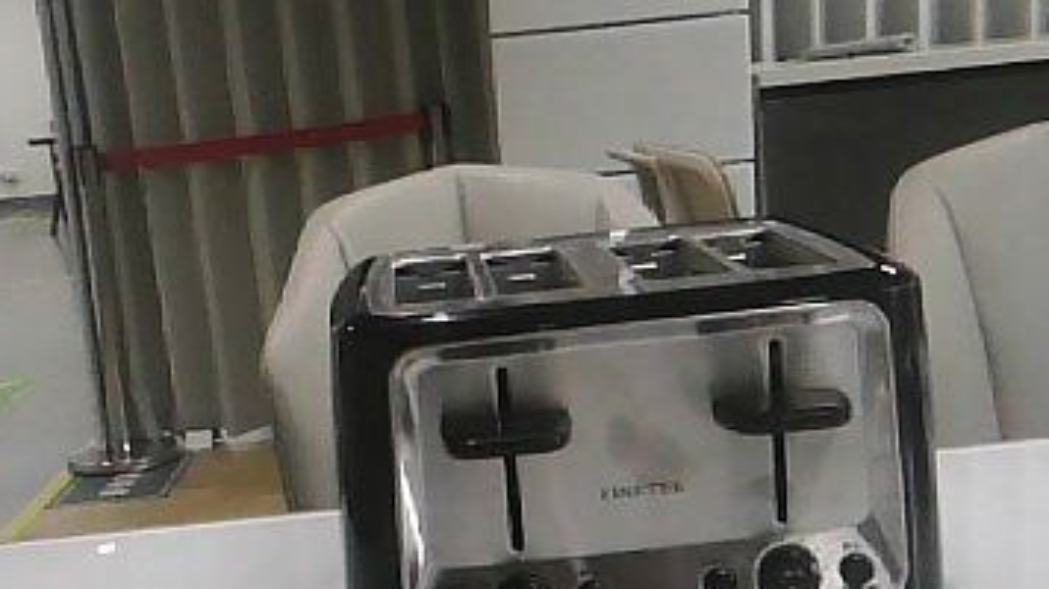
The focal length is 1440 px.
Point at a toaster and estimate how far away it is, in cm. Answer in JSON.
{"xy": [637, 449], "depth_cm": 59.4}
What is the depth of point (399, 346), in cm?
58.2
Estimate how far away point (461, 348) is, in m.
0.58
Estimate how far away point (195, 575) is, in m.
0.81
